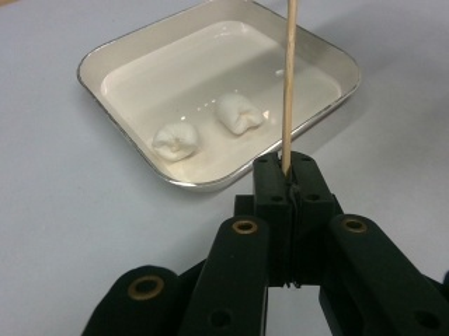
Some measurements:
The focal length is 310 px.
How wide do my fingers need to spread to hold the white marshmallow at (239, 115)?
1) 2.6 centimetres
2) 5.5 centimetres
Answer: 1) 2.6 centimetres
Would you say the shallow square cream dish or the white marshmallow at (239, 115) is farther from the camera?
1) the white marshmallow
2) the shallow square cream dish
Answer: 2) the shallow square cream dish
